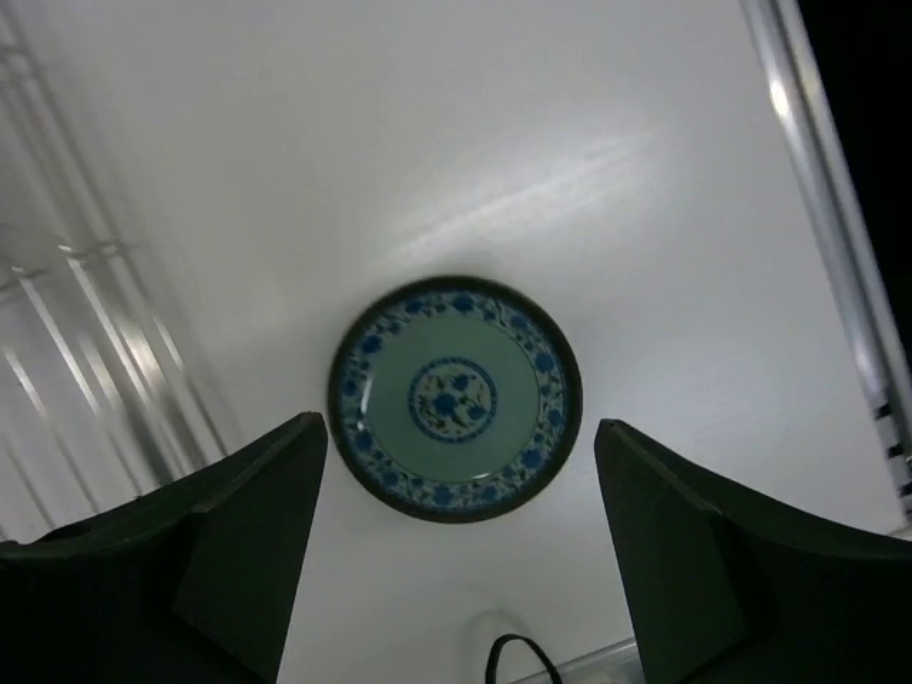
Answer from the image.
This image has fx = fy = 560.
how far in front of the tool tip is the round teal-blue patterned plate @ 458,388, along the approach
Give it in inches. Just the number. 4.9
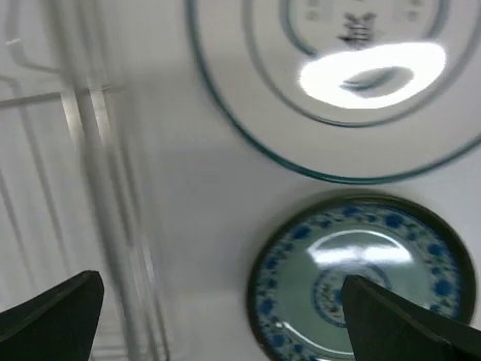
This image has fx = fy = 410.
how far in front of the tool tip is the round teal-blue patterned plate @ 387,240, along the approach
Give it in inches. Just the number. 3.5
